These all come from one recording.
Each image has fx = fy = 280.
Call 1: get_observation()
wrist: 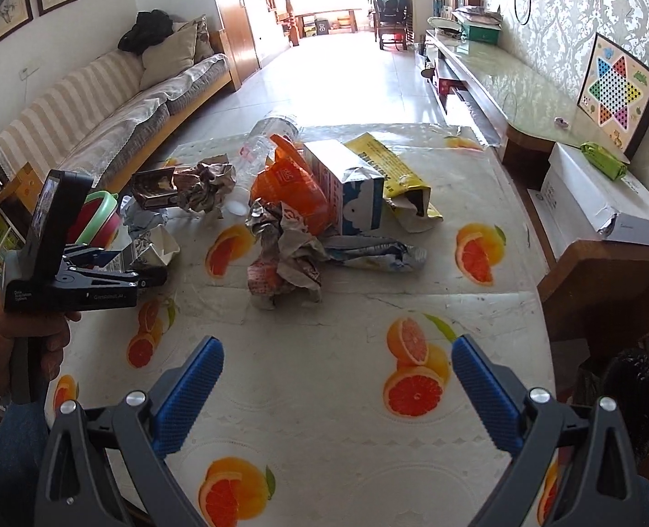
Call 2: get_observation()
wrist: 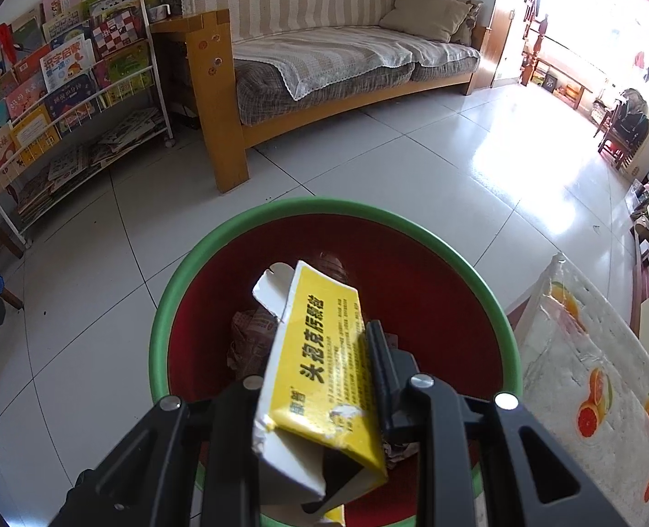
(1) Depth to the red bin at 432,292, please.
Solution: 22.7 cm
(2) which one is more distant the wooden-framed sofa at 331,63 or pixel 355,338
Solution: the wooden-framed sofa at 331,63
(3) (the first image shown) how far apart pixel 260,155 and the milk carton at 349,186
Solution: 14.9 cm
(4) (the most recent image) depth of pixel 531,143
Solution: 132.8 cm
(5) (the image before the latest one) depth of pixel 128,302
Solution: 19.0 cm
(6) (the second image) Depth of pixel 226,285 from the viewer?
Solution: 21.6 cm
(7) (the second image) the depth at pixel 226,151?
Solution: 78.5 cm
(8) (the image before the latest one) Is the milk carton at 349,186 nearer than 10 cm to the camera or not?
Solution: no
